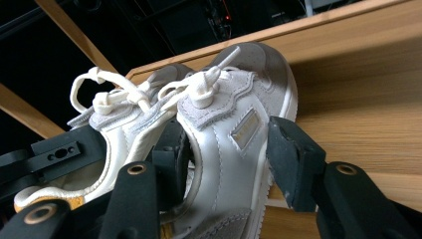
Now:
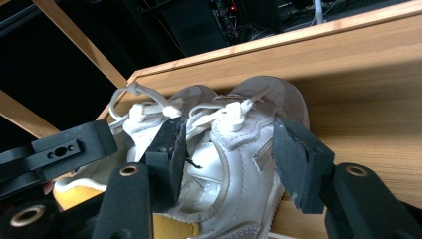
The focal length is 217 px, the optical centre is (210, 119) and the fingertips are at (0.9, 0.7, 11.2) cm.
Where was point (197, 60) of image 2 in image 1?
[192, 55]
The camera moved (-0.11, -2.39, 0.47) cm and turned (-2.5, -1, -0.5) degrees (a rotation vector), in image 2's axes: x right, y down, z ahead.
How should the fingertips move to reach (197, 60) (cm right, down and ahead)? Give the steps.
In image 1: (192, 55)
Lens distortion: small
Without the rotation = (192, 55) rotated by (2.5, 1, 0.5) degrees = (196, 45)
Shift in y = 45 - 60 = -15 px
Pixels from centre = 45 - 119 = -74 px
Depth = (focal length * move down - pixels from centre * move ahead) / shift = (217 * (-2.39) - (-74) * 0.47) / (-15) = (-518.63 - (-34.78)) / (-15) = -483.85 / (-15) = 32.3 cm
Right of the camera = (x - centre x) * depth / focal length = (197 - 210) * 32.3 / 217 = -1.9 cm
Down from the camera = (y - centre y) * depth / focal length = (60 - 119) * 32.3 / 217 = -8.8 cm
Offset = (right, down, depth) - fingertips = (-1.9, -8.8, 32.3) - (0.9, 0.7, 11.2) = (-2.8, -9.5, 21.1) cm
Between the fingers? no
